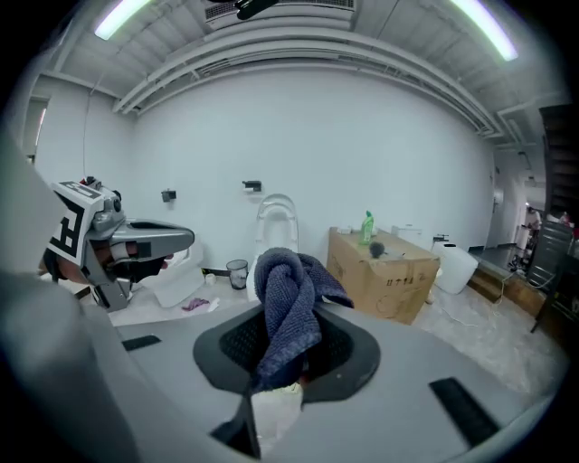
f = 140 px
Estimate depth: the point at 238,154. A rough figure will do. Don't use digits.

one hundred twenty-five centimetres

Estimate depth: the point at 289,220. A rough figure will do. Don't use digits.

one hundred thirteen centimetres

Estimate depth: the point at 257,183. A rough figure will do. Don't use digits.

one hundred twenty-six centimetres

Estimate depth: the point at 401,226. A rough figure will do. Don't use digits.

one hundred twenty-four centimetres

Estimate depth: the point at 326,230. A rough figure will do. Don't use digits.

one hundred forty-one centimetres

Estimate depth: the point at 271,151. A rough figure will do. Don't use digits.

one hundred twenty-four centimetres

Along the viewing direction, how far away is the point at 184,209? A rough figure will do. Don't use digits.

one hundred forty-one centimetres

